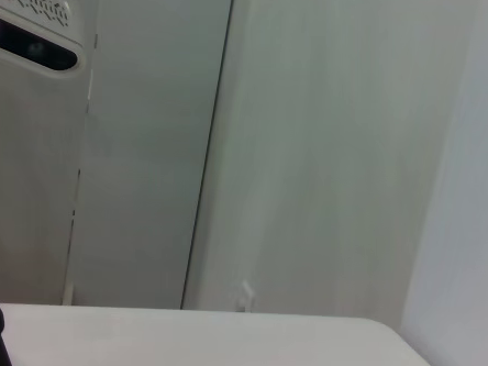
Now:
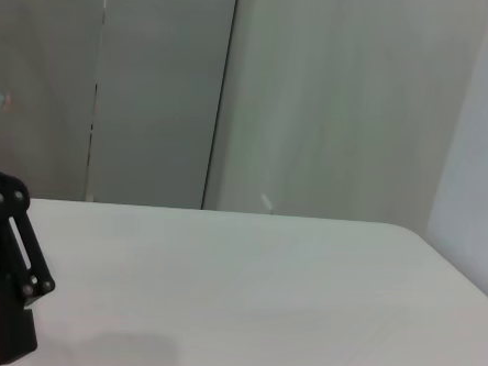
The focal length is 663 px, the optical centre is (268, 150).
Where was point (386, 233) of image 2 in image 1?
[362, 325]
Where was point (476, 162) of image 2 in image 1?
[444, 255]
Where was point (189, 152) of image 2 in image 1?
[171, 235]
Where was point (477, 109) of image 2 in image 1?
[442, 204]
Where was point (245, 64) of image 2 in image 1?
[226, 149]
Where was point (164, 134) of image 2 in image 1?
[146, 219]
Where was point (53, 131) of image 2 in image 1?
[35, 218]
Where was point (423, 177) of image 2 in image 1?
[398, 264]
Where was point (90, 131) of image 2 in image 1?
[72, 217]
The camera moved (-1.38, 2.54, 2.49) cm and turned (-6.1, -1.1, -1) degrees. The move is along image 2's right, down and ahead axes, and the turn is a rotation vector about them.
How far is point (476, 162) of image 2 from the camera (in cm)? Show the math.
Match in image 1: (444, 255)
Lens distortion: small
Corrected for the turn = (444, 255) rotated by (6.1, 1.1, 1) degrees = (454, 187)
Disparity in y = 187 - 162 = 25 px
Pixels from centre = 187 - 150 = 37 px
Depth = (focal length * move down - pixels from centre * move ahead) / disparity = (663 * 2.54 - 37 * 2.49) / 25 = (1684.02 - 92.13) / 25 = 1591.89 / 25 = 63.7 cm
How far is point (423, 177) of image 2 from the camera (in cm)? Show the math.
Match in image 1: (398, 264)
Lens distortion: small
Corrected for the turn = (398, 264) rotated by (6.1, 1.1, 1) degrees = (408, 195)
Disparity in y = 195 - 177 = 18 px
Pixels from centre = 195 - 150 = 45 px
Depth = (focal length * move down - pixels from centre * move ahead) / disparity = (663 * 2.54 - 45 * 2.49) / 18 = (1684.02 - 112.05) / 18 = 1571.97 / 18 = 87.3 cm
